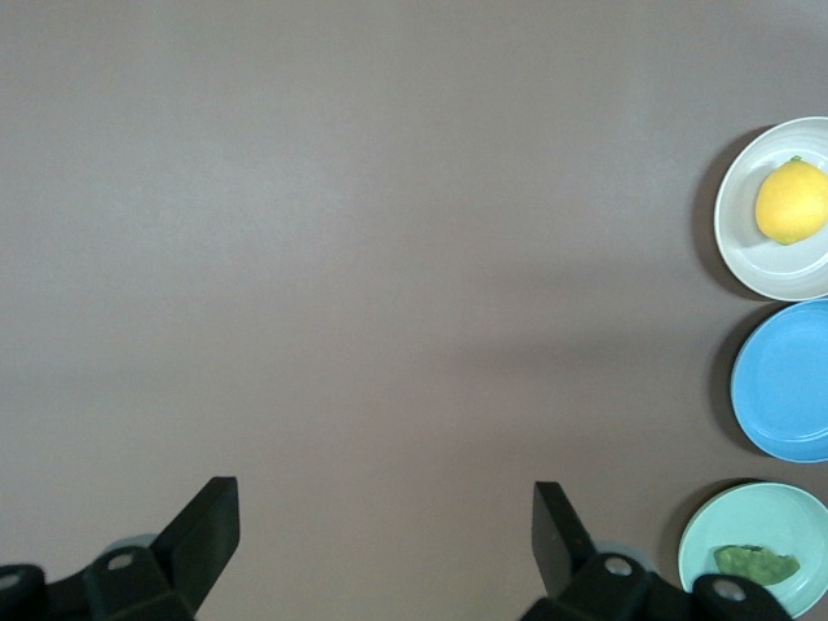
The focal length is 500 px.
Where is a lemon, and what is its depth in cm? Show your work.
Location: (791, 201)
Opposite edges: (791, 161), (791, 243)
Size in pixels = 243 - 161 = 82 px
Actual size ~ 8.5 cm
Depth = focal length * actual size / size in pixels = 500 * 8.5 / 82 = 51.8 cm
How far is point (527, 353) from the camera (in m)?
0.59
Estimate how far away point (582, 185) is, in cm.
56.0
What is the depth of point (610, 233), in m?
0.57
